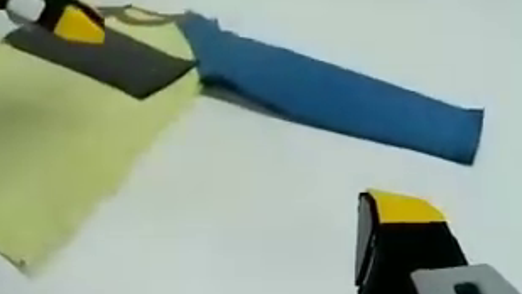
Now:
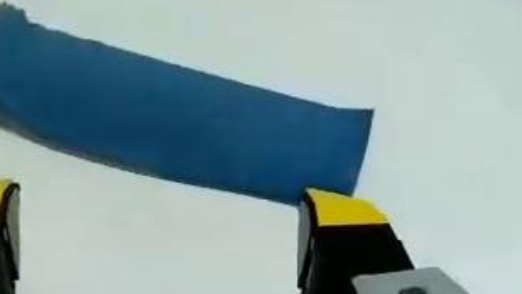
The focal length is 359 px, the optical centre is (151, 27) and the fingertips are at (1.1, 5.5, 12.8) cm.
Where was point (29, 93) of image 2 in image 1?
[249, 80]
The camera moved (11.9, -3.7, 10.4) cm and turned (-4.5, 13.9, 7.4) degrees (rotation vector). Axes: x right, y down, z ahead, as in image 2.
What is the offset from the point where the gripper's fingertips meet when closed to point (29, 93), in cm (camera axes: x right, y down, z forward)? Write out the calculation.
In image 1: (249, 80)
Lens distortion: too large to triangulate
Estimated depth ≈ 28.4 cm
Right of the camera ≈ -10.2 cm
Down from the camera ≈ 5.6 cm
From the fingertips = (right, down, depth) - fingertips = (-10.2, 5.6, 28.4) - (1.1, 5.5, 12.8) = (-11.3, 0.1, 15.6) cm
Between the fingers? no
